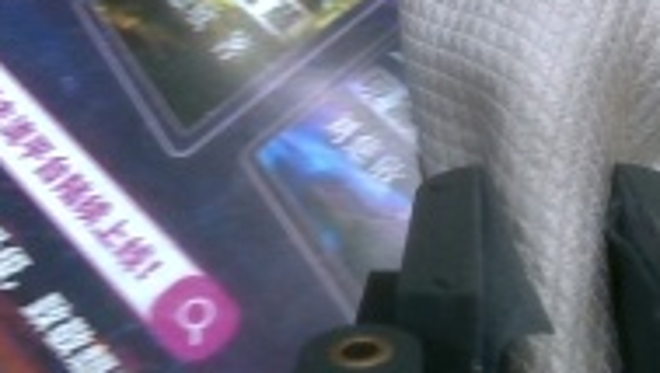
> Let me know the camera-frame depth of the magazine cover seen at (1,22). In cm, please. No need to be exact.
~15 cm
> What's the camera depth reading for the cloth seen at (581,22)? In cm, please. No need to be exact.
~8 cm
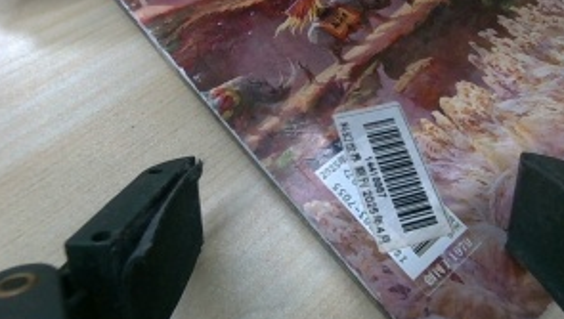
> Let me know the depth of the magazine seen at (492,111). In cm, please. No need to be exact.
~11 cm
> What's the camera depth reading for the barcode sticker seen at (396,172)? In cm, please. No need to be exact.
~11 cm
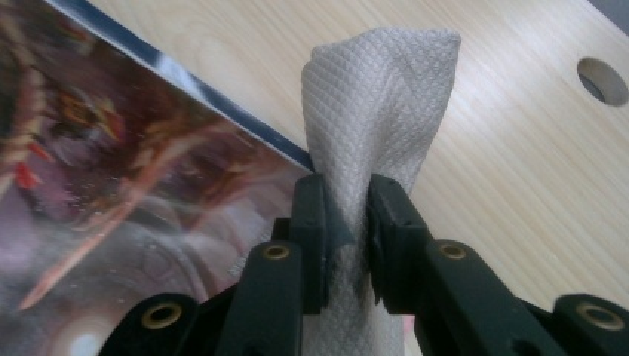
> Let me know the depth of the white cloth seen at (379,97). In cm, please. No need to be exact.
~9 cm
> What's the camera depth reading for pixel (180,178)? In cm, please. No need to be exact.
~15 cm
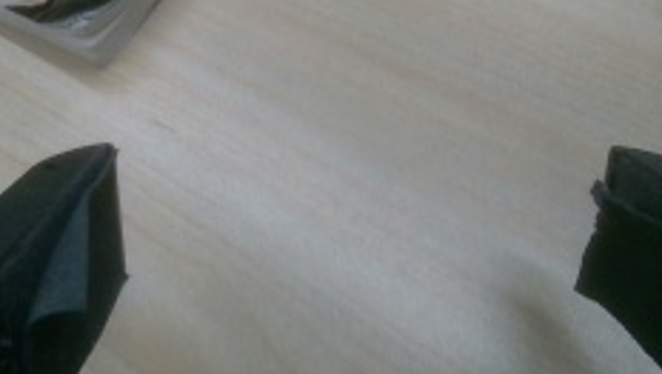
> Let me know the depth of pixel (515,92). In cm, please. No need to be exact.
~14 cm
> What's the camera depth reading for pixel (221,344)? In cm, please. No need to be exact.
~12 cm
